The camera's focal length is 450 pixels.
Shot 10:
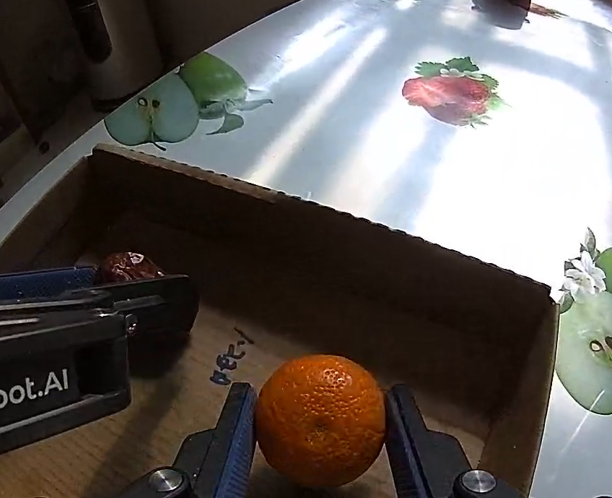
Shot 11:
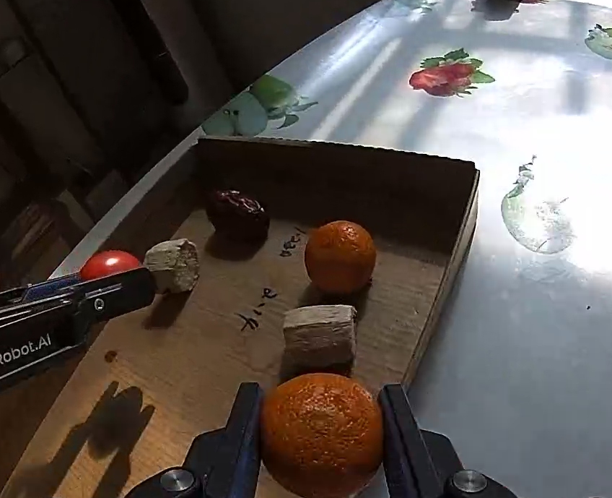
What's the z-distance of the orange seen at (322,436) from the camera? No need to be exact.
10 cm from the camera.

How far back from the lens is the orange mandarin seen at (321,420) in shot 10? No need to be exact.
I'd say 11 cm.

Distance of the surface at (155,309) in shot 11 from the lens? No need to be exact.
Around 26 cm.

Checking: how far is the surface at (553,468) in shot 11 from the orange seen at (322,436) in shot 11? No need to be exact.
Looks like 11 cm.

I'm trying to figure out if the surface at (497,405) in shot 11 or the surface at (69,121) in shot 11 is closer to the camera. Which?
The closer one is the surface at (497,405) in shot 11.

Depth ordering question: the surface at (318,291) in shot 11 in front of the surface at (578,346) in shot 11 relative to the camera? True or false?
False.

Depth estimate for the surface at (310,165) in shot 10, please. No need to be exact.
23 cm.

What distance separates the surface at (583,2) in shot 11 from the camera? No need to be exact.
Maybe 40 cm.

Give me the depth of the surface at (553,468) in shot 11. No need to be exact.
14 cm.

